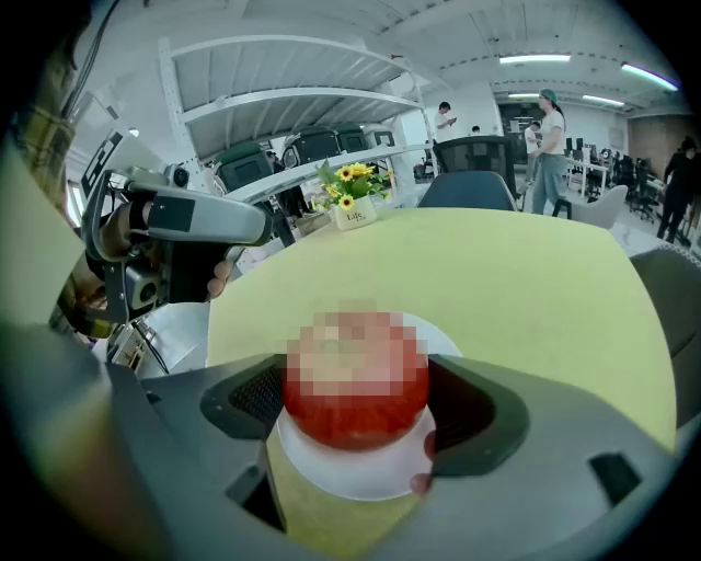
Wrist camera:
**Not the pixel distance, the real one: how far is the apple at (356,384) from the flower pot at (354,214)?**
The estimated distance from the flower pot at (354,214) to the apple at (356,384) is 42.7 centimeters.

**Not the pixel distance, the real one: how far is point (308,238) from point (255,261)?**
The estimated distance from point (255,261) to point (308,238) is 51.9 centimeters.

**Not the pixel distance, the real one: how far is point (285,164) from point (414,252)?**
The estimated distance from point (414,252) to point (285,164) is 98.1 centimeters.

